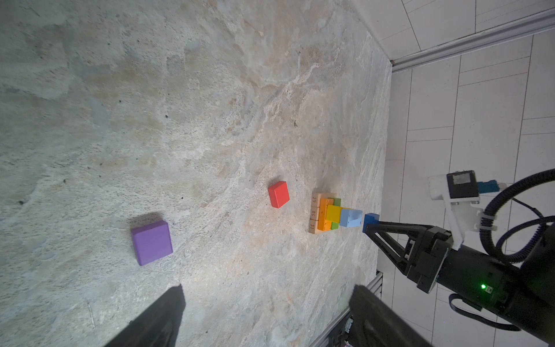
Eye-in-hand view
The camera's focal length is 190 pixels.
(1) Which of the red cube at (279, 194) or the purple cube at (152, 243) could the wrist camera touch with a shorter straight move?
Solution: the purple cube
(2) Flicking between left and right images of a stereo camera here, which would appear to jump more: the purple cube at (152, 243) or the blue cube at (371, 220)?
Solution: the purple cube
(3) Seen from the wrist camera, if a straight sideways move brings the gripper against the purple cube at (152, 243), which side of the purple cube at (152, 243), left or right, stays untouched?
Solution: left
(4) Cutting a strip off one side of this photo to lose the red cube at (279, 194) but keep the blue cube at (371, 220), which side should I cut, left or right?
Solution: left
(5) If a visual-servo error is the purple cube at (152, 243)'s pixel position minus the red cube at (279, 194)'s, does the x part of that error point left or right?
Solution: left
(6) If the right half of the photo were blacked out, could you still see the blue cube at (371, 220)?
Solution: no
